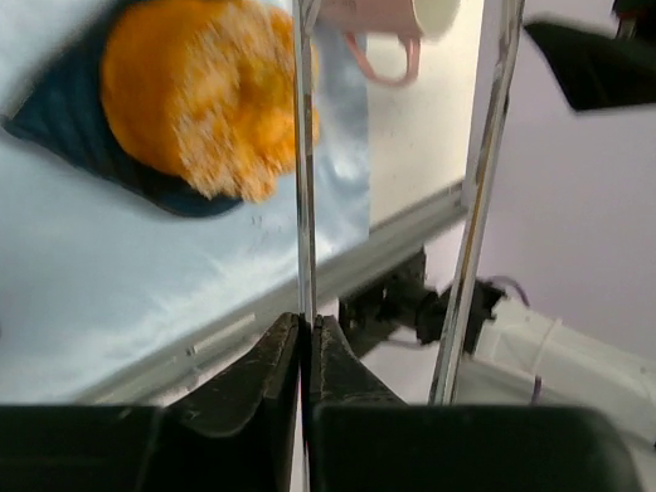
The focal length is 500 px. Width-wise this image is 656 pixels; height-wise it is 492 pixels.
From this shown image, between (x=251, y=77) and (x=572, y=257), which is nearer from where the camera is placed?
(x=251, y=77)

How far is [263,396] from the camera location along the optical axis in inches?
3.29

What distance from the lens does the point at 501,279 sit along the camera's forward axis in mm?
875

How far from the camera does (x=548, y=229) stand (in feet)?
2.626

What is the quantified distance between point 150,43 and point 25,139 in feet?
0.281

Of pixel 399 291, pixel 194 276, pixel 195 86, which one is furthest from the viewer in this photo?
pixel 399 291

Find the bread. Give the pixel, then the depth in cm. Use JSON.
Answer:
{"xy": [203, 83], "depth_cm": 27.8}

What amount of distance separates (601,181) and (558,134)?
0.095 meters

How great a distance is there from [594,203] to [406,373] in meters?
0.386

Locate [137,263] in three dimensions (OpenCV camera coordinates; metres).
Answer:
(-0.135, 0.013, 0.350)

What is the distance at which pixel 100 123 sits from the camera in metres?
0.288

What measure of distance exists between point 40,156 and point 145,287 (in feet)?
0.380

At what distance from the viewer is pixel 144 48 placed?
11.03 inches

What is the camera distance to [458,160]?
74.2cm

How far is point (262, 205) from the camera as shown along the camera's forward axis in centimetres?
43.2

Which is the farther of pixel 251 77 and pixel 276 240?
pixel 276 240

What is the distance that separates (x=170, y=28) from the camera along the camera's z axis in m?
0.282

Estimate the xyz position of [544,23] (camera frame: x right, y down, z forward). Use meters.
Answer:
(0.125, -0.129, 0.291)
